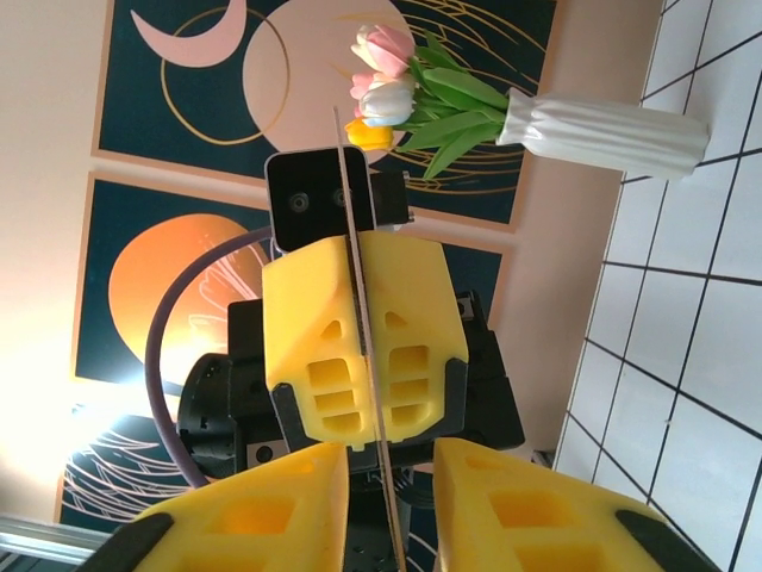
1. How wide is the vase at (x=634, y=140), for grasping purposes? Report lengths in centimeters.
I'd estimate 5.6 centimeters.
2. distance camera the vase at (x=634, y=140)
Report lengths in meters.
The camera is 0.421 meters from the vase at (x=634, y=140).
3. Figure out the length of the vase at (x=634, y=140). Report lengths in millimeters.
I'd put the vase at (x=634, y=140) at 181 millimeters.
